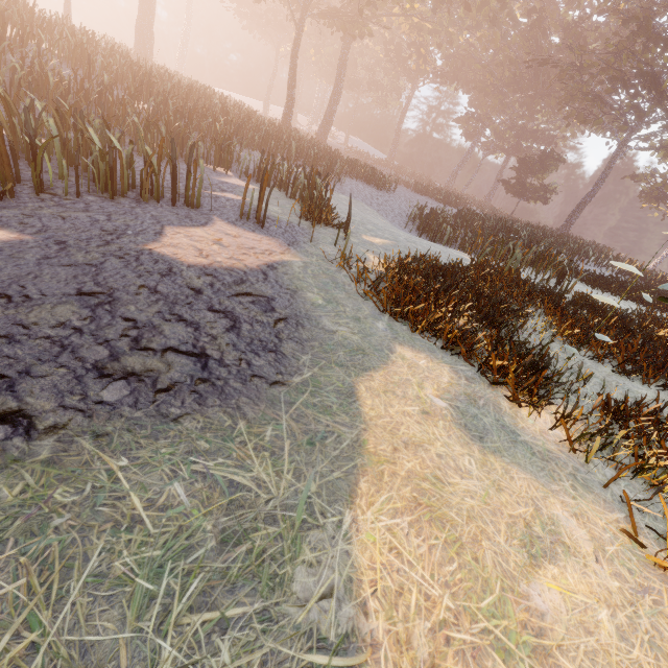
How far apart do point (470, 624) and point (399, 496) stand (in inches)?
29.7

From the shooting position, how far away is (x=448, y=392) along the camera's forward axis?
3756mm

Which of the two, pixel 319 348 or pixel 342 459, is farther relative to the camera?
pixel 319 348

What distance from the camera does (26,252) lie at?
367 cm

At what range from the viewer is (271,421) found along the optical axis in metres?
2.61

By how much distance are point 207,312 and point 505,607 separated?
3.47 meters

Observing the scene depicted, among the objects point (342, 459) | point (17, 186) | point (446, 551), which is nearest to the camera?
point (446, 551)

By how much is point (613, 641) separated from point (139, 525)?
9.11ft

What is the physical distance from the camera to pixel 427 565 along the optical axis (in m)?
2.00

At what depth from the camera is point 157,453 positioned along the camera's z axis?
83.0 inches

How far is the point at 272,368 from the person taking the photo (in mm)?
3164

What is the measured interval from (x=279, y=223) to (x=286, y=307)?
4.25 metres

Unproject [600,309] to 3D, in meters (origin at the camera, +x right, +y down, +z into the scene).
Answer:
(6.89, -0.63, 8.62)

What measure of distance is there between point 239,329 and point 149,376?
3.64ft

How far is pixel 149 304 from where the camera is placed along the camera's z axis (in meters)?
3.49

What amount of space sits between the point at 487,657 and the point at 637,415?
447cm

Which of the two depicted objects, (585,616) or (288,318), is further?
(288,318)

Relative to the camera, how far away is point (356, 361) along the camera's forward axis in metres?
3.71

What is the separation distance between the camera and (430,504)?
238cm

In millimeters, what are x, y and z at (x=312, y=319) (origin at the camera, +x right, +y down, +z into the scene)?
(-272, -179, 4238)

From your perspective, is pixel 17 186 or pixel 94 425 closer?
pixel 94 425

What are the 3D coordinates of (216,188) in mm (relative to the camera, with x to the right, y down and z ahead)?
(-3246, -4026, 9234)

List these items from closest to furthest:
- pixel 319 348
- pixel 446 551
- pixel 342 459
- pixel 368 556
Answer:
pixel 368 556 < pixel 446 551 < pixel 342 459 < pixel 319 348
